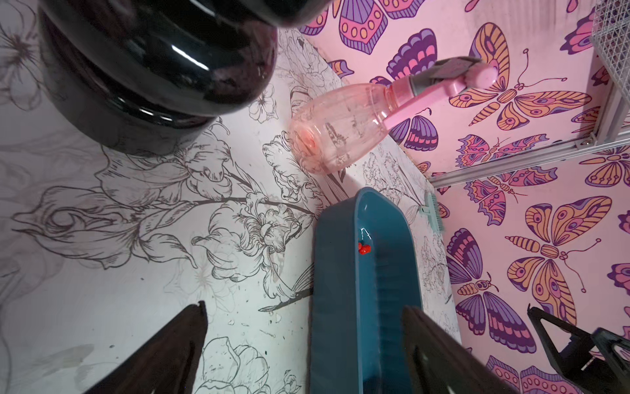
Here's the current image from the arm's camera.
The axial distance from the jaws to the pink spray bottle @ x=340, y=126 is 169 mm.
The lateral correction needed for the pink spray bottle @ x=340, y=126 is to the right.
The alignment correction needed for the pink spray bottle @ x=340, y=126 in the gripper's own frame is 36 mm right and 44 mm up.
